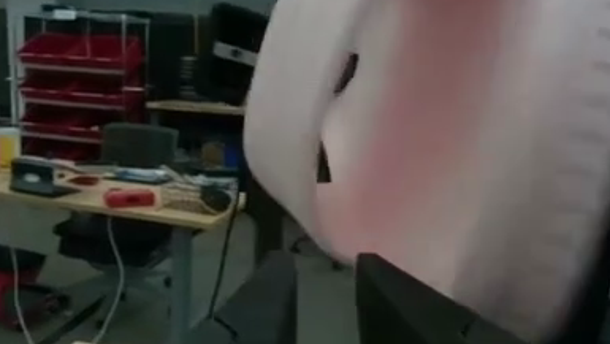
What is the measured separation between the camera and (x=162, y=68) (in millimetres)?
4938

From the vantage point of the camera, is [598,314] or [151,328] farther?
[151,328]

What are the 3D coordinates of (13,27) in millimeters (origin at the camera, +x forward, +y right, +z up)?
(4889, -2843, 1404)

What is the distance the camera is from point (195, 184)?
7.714 feet

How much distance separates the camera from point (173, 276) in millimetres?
2615

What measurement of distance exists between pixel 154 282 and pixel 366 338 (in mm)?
3343

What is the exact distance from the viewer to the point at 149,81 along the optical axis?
495.4cm

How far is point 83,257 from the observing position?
2.67 meters

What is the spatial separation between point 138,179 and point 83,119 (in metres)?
2.79

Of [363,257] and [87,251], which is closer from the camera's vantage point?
[363,257]

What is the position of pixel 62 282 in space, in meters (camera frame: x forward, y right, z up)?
(3.062, -1.496, -0.684)

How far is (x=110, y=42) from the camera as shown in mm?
4871

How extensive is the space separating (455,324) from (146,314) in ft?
10.00

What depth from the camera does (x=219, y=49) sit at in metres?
0.35

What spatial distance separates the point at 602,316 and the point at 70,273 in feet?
10.47

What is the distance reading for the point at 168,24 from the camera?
4.91m

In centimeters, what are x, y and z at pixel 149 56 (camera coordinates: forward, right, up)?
(493.5, -150.7, 111.6)

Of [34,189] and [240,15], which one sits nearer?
[240,15]

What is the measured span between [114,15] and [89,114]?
99.2 centimetres

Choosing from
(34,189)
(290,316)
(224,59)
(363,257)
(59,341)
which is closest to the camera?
(290,316)

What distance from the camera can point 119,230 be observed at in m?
2.50

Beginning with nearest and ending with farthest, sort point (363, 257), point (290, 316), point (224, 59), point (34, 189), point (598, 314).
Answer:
point (290, 316)
point (363, 257)
point (224, 59)
point (598, 314)
point (34, 189)

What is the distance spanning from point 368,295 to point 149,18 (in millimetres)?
5292
